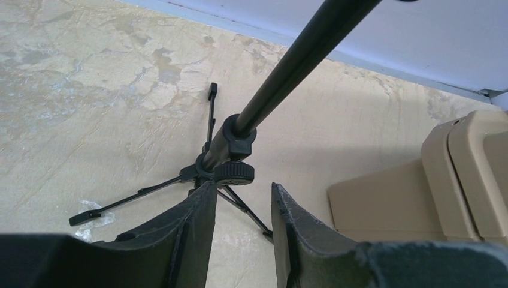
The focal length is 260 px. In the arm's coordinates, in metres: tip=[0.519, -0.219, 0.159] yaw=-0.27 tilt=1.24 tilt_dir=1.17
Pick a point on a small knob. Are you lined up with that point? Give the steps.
Small knob: at (233, 172)
Spot straight below the gripper: (244, 188)
Error right in the picture: about -0.010 m
Error up in the picture: about 0.005 m
Picture right, in the arm's axes = (cos(yaw), sin(yaw)) = (cos(-0.27), sin(-0.27)) = (0.964, -0.267)
Picture up, in the arm's axes = (-sin(yaw), cos(yaw)) = (0.267, 0.964)
Move = error right * picture right + error up * picture up = -0.010 * (0.964, -0.267) + 0.005 * (0.267, 0.964) = (-0.008, 0.007) m
Goal = tip + move = (0.519, -0.219) + (-0.008, 0.007) = (0.511, -0.212) m
Distance to move = sqrt((-0.008)^2 + 0.007^2) = 0.011 m
Lined up (within 0.02 m)? 0.011 < 0.02, so yes
